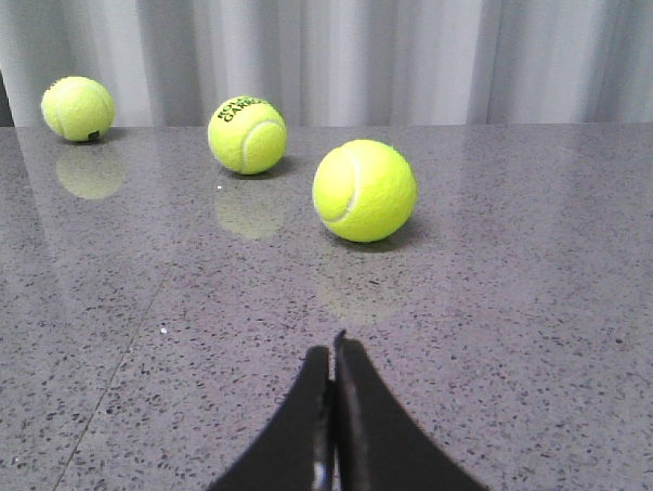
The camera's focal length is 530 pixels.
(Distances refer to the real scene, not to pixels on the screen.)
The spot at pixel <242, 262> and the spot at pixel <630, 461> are 21.5 cm apart.
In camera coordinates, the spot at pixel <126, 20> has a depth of 57.4 cm.
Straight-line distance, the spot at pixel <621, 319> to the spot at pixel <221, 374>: 19.5 cm.
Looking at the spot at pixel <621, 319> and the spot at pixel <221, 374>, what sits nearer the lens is the spot at pixel <221, 374>.
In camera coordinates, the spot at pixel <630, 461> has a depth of 18.5 cm.
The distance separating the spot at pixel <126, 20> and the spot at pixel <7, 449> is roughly 50.3 cm.
